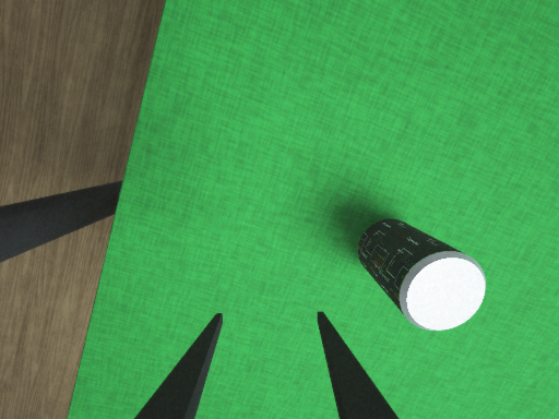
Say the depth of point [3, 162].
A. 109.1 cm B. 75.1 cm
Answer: A
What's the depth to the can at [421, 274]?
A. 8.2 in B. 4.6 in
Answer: A
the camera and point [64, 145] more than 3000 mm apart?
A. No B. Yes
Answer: A
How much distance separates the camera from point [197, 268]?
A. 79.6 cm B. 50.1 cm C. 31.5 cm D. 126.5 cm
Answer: C
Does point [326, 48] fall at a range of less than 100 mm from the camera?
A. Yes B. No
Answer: B
